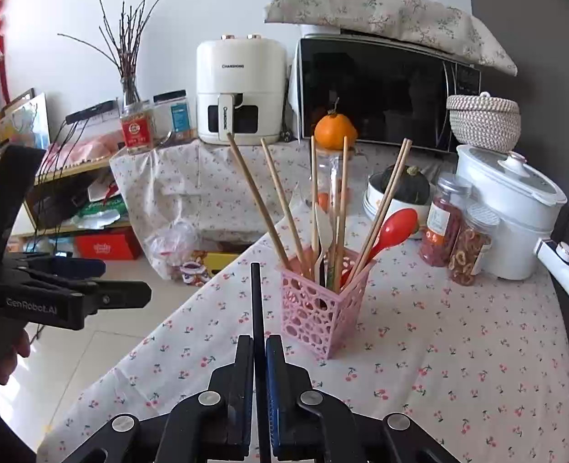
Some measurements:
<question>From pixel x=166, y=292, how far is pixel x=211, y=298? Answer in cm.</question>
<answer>~51.7cm</answer>
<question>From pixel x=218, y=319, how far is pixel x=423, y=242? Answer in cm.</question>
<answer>~34.5cm</answer>
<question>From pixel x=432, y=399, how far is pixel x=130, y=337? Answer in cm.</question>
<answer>~73.5cm</answer>
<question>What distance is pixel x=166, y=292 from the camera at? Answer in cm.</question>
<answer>~80.0cm</answer>
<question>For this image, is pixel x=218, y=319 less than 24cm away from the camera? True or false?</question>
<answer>False</answer>
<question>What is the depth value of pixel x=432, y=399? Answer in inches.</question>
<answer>~9.0in</answer>
